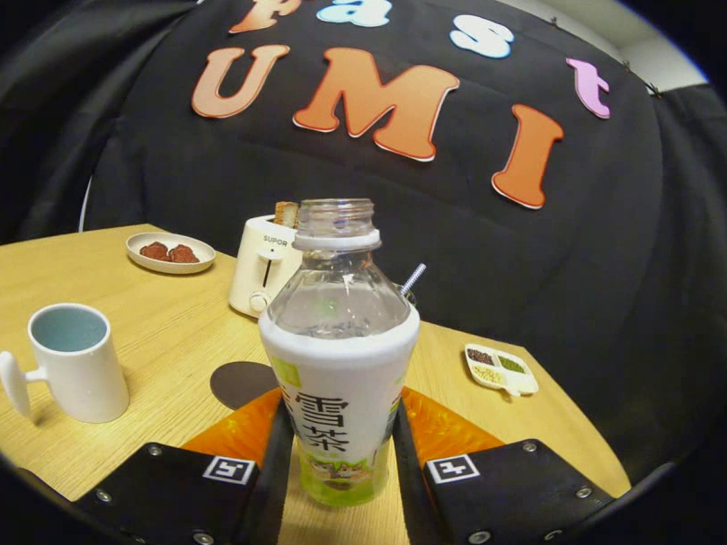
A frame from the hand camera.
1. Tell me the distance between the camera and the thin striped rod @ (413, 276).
52.5 cm
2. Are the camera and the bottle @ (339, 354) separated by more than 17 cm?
nope
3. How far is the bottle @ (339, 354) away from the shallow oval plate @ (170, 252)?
51.3 cm
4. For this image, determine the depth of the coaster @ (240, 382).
26.2 cm
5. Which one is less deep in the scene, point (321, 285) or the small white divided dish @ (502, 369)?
point (321, 285)
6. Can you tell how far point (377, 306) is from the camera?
9.2 cm
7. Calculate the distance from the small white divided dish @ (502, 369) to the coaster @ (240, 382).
42.7 cm
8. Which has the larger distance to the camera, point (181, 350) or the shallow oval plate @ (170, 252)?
the shallow oval plate @ (170, 252)
